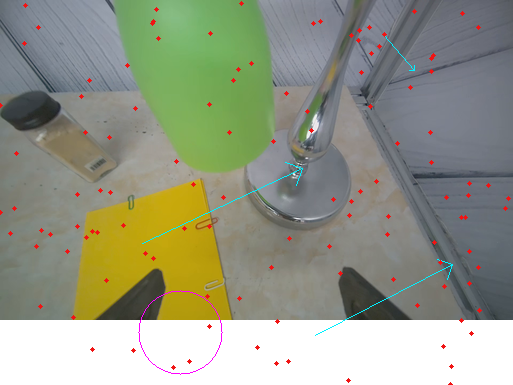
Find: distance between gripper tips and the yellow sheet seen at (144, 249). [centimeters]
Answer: roughly 16.7 centimeters
